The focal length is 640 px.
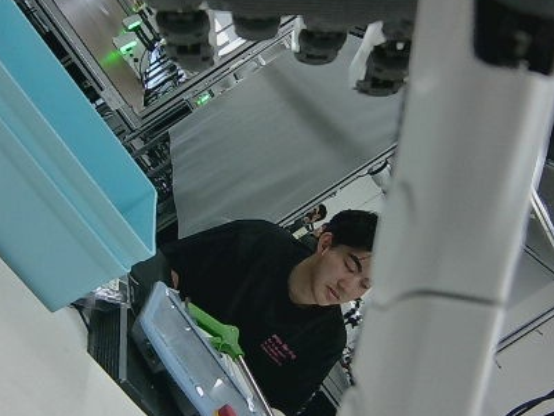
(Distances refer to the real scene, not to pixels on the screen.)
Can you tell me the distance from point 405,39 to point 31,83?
731 millimetres

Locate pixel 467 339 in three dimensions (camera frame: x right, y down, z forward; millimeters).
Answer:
(25, 17, 85)

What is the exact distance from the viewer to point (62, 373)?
0.607 m

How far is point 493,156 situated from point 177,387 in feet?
2.690

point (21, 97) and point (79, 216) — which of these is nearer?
point (21, 97)

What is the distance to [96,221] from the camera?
0.631 metres

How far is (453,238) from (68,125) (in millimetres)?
786

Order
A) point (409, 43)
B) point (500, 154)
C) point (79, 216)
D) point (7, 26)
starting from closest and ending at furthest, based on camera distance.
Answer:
point (500, 154)
point (409, 43)
point (79, 216)
point (7, 26)

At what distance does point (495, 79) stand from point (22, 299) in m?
0.613

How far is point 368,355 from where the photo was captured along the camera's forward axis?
9.1 centimetres

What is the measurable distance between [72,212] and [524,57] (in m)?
0.593

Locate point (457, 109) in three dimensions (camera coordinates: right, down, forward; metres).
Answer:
(0.022, -0.012, 0.077)

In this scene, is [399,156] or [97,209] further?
[97,209]

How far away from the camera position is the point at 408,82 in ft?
0.272

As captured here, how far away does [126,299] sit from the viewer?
3.056ft

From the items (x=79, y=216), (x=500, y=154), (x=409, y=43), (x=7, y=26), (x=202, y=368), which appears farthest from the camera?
(x=202, y=368)

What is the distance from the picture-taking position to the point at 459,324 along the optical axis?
84 millimetres

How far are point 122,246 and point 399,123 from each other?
1.930 feet

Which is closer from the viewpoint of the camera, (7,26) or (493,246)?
(493,246)

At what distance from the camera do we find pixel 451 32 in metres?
0.075

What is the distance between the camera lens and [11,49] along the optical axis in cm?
77.0

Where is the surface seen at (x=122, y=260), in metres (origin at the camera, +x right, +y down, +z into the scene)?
(-0.158, 0.053, 0.651)

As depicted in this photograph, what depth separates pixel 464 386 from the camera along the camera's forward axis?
87 millimetres
